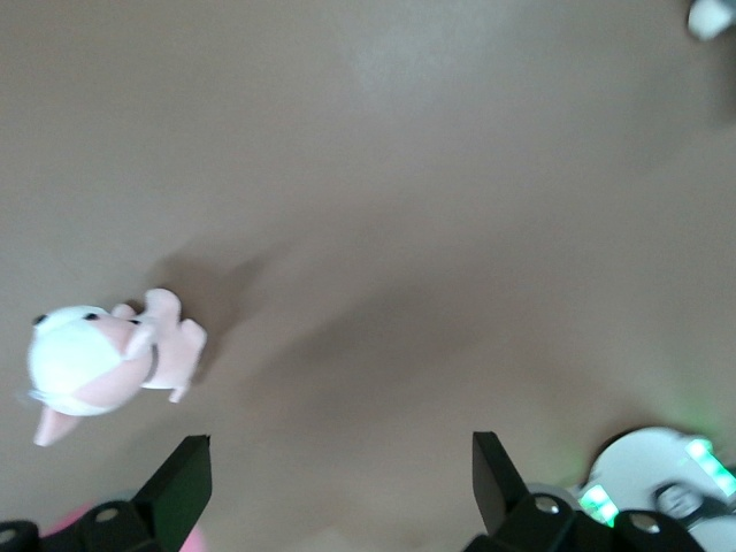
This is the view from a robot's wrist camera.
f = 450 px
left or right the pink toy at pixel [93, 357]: Left.
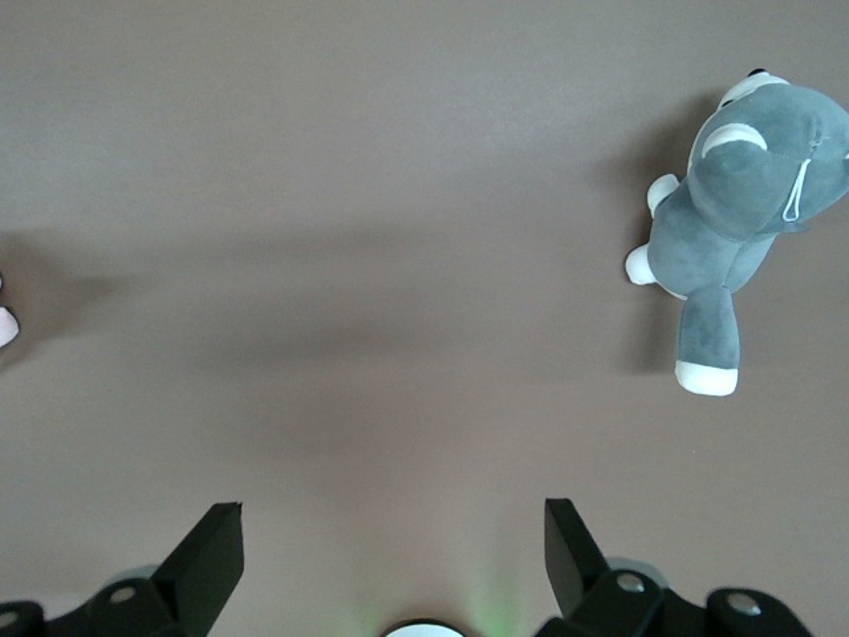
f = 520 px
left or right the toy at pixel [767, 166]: Right.
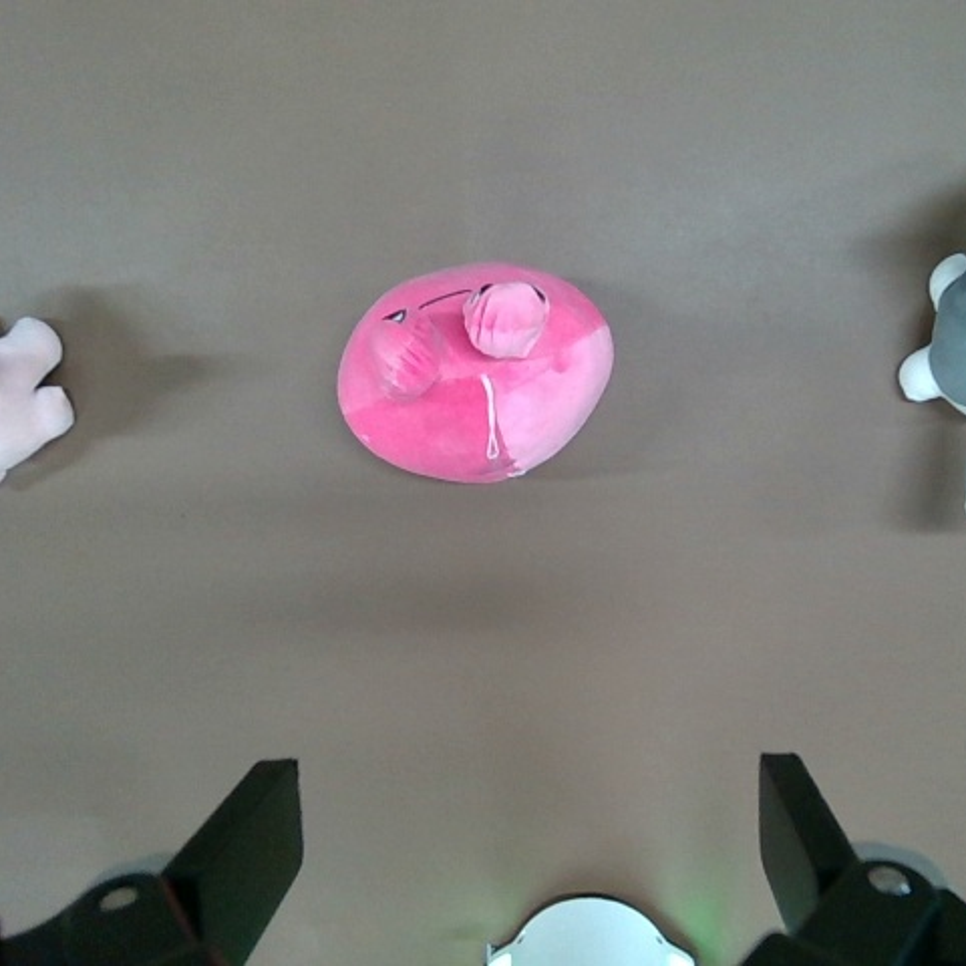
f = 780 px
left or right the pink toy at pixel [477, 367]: Left.
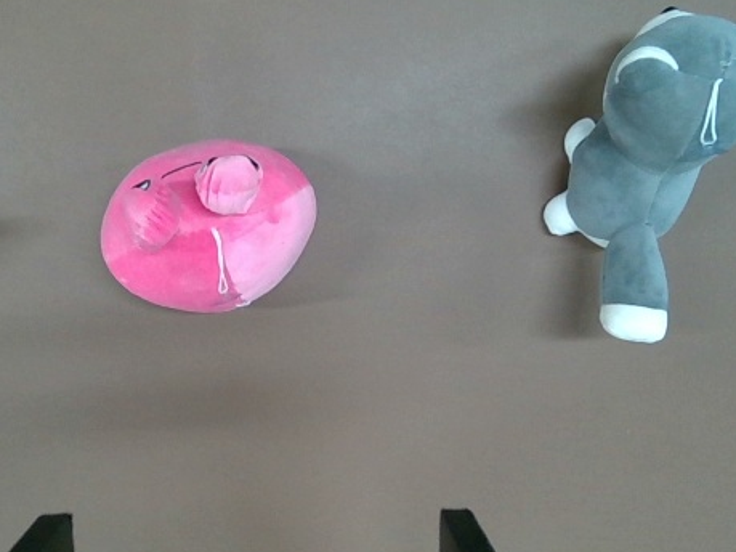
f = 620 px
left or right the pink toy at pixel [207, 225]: Left.
